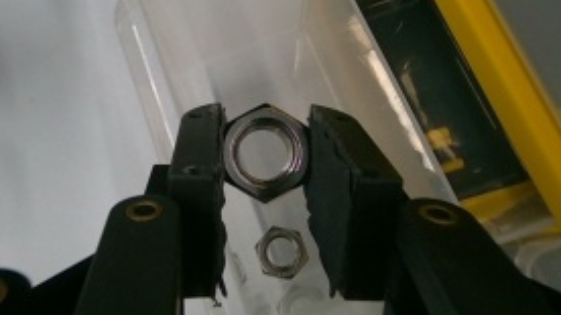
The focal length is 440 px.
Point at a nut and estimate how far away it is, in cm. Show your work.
Pixel: (283, 271)
Edges: (282, 228), (282, 277)
Apparent span = 277 - 228 = 49 px
Actual span ≈ 2.0 cm
Distance from the camera = focal length · actual span / apparent span = 440 · 2.0 / 49 = 18.0 cm
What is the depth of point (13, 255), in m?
0.232
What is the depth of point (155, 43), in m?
0.152
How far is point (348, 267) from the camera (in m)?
0.078
